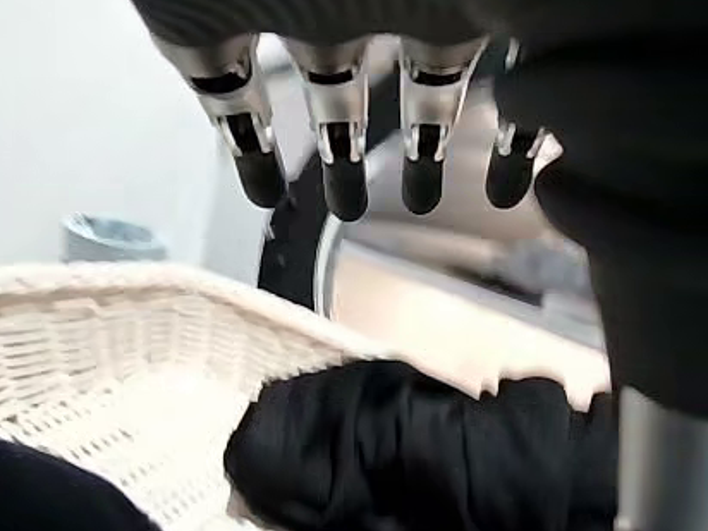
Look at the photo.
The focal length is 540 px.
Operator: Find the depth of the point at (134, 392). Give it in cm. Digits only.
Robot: 28.7
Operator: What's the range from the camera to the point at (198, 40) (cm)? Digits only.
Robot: 9.5
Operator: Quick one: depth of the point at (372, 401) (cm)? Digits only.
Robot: 22.8
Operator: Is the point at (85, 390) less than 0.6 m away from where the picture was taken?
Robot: Yes
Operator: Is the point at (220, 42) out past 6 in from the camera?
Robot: No
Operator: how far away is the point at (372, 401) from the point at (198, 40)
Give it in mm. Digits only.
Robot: 166
